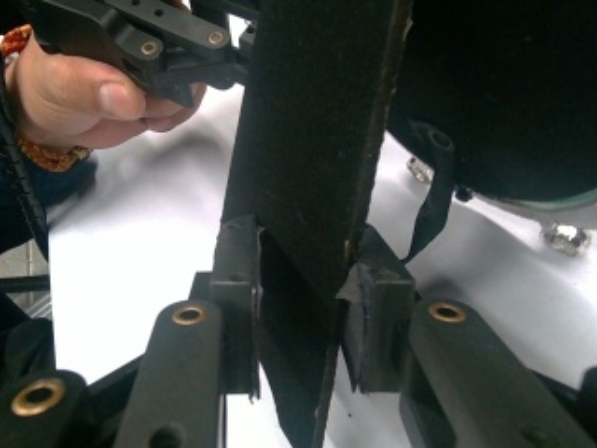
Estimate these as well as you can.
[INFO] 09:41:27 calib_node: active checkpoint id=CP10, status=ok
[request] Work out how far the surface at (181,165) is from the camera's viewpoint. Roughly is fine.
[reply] 25 centimeters
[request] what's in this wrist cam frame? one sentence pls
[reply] A black gripper's two jaws are closed around a long dark flat piece over a white surface, with a hand by another black linkage at upper left and a dark round object with shiny faceted beads at right.
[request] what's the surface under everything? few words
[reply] a plain white surface
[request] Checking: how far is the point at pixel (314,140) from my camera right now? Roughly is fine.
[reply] 8 centimeters
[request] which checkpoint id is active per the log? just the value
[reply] CP10
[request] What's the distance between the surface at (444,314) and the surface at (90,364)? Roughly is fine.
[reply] 17 centimeters
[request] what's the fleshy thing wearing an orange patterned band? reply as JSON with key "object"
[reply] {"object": "human hand"}
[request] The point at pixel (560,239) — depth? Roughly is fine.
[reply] 14 centimeters
